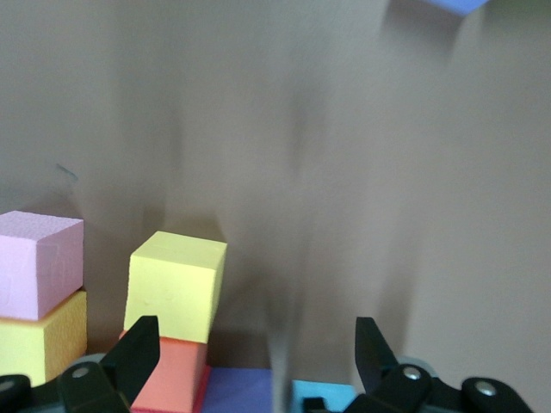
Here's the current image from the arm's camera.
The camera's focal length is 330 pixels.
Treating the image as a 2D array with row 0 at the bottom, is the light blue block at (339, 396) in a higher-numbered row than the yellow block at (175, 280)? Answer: no
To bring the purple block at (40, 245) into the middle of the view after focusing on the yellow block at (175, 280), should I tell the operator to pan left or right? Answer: left
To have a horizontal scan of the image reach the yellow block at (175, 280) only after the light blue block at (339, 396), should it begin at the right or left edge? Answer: right
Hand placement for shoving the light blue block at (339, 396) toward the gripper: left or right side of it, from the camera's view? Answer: right
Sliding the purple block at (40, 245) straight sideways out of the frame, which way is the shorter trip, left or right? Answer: left
